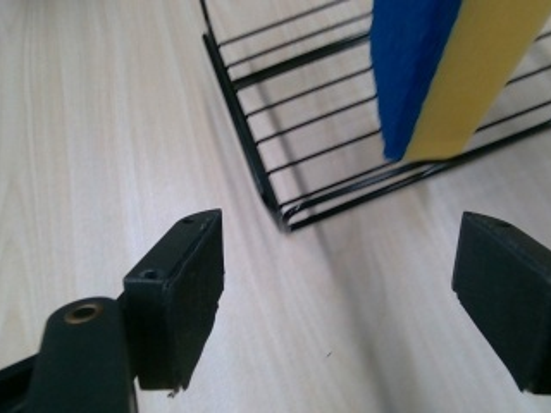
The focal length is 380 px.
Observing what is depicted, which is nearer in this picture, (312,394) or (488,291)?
(488,291)

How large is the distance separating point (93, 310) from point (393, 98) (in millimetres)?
119

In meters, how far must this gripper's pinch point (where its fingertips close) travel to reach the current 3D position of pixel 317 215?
0.086

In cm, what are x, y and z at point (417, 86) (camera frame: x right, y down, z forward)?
(4.6, -3.8, 11.7)

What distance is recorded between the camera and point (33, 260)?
221 mm

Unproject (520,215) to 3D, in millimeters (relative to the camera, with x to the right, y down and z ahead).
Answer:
(123, 5, 178)

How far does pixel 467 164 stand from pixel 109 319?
0.188 metres

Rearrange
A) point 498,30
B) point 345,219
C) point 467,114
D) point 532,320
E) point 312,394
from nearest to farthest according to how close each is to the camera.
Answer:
1. point 532,320
2. point 498,30
3. point 467,114
4. point 312,394
5. point 345,219

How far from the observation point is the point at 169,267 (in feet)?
0.236

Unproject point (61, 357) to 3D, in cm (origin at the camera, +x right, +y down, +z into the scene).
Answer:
(-3.1, 2.2, 5.7)

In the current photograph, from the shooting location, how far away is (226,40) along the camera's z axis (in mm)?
262

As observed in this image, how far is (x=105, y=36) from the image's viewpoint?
286 mm

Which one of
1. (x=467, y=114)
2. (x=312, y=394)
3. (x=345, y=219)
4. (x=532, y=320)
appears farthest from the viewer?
(x=345, y=219)

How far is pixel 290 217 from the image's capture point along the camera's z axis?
20.1 cm

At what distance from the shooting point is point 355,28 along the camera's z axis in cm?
24.4

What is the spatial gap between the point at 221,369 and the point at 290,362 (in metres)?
0.033

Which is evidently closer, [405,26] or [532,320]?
[532,320]

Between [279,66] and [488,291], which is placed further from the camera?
[279,66]

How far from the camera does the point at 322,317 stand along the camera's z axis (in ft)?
0.585

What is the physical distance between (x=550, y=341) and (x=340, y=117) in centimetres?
17.4

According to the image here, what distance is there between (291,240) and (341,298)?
0.130ft

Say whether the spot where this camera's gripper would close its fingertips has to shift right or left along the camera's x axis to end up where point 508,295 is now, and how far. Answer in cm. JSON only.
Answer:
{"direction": "right", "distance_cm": 3.2}

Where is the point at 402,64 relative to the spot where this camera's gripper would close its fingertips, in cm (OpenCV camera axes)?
(2.5, -5.4, 1.0)

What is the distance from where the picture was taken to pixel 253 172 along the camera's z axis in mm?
211

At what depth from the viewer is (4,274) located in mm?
221

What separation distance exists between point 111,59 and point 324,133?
0.168 metres

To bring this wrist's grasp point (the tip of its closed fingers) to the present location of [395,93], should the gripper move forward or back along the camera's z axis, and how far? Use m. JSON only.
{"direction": "forward", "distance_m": 0.024}
